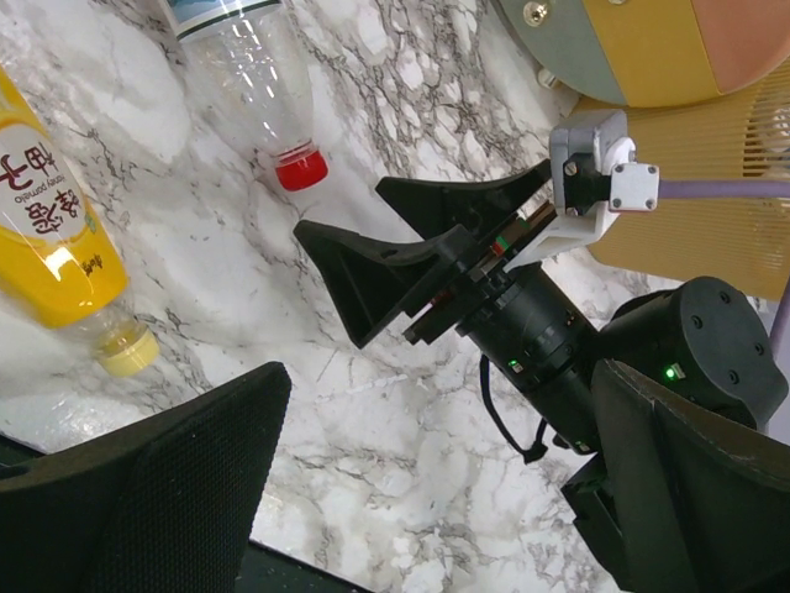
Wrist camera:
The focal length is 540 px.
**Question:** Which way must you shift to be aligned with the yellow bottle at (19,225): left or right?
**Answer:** left

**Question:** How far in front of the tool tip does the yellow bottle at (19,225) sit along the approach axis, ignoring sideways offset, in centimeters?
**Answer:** 10

